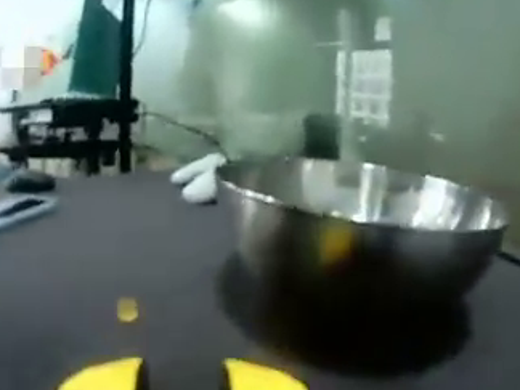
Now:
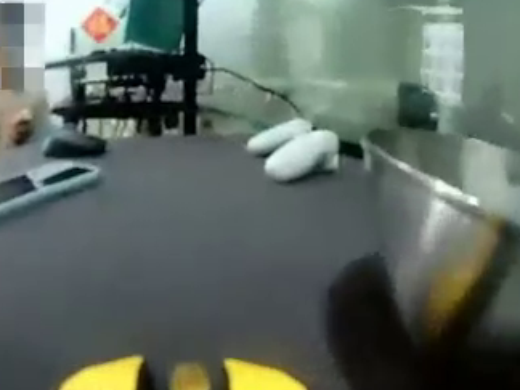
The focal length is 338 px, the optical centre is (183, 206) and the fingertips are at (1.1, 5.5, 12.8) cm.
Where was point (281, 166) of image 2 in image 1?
[194, 193]
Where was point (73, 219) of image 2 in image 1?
[36, 241]
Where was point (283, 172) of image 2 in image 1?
[194, 197]
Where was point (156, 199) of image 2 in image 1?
[100, 222]
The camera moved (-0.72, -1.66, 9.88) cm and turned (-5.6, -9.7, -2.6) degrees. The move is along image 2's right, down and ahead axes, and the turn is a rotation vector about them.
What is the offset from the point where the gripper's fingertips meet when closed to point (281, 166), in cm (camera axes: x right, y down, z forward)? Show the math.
Same point in image 1: (194, 193)
Lens distortion: too large to triangulate
Depth ≈ 35.8 cm
Right of the camera ≈ 10.8 cm
Down from the camera ≈ -4.5 cm
Offset = (right, down, depth) − fingertips = (10.8, -4.5, 35.8) − (1.1, 5.5, 12.8) = (9.7, -10.0, 23.0) cm
Would closing now pinch that exact spot? no
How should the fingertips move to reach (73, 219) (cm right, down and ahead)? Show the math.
Same point in image 1: (36, 241)
Lens distortion: too large to triangulate
Depth ≈ 26.1 cm
Right of the camera ≈ -8.9 cm
Down from the camera ≈ 1.0 cm
Offset = (right, down, depth) − fingertips = (-8.9, 1.0, 26.1) − (1.1, 5.5, 12.8) = (-10.0, -4.5, 13.3) cm
Would closing now pinch that exact spot? no
